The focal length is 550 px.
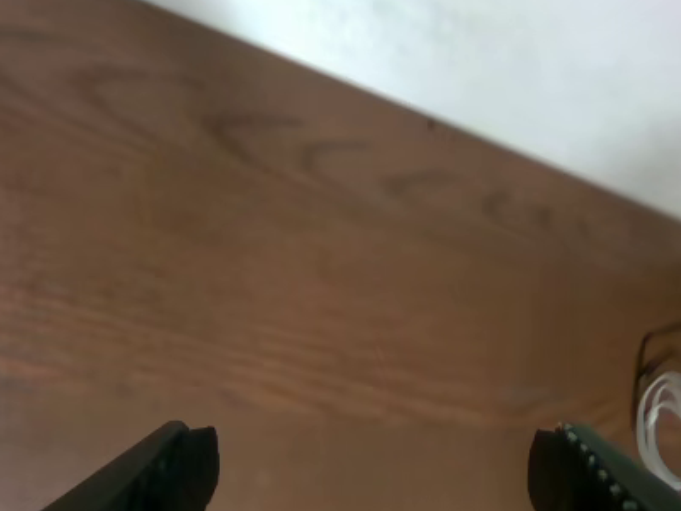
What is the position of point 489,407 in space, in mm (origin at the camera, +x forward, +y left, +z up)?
(593, -163, -166)

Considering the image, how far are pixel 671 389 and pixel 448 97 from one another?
0.519 meters

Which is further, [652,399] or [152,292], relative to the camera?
[652,399]

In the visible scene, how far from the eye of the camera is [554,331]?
669 mm

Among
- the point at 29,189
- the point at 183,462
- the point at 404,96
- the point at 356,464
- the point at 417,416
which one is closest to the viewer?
the point at 183,462

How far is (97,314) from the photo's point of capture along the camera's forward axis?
44.2cm

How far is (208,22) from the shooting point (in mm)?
549

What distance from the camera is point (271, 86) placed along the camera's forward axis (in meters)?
0.570

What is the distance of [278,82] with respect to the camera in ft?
1.890

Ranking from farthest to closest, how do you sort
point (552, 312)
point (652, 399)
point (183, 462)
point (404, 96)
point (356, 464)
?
point (652, 399), point (552, 312), point (404, 96), point (356, 464), point (183, 462)

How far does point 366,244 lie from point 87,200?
10.25 inches

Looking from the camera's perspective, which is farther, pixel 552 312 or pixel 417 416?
pixel 552 312

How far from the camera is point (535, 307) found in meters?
0.665

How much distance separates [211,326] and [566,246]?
481 mm

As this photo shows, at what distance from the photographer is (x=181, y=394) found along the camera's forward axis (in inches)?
17.86

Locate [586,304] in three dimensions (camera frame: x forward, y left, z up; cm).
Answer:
(71.1, -32.6, -6.4)

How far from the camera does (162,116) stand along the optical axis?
50.9cm

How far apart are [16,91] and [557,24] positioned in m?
0.473

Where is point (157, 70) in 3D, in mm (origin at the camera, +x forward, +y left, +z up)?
(518, 167, 169)

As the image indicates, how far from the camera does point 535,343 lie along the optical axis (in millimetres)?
650

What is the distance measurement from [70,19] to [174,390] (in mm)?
331

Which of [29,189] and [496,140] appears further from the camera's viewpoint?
[496,140]

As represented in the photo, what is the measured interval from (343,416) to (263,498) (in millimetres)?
99
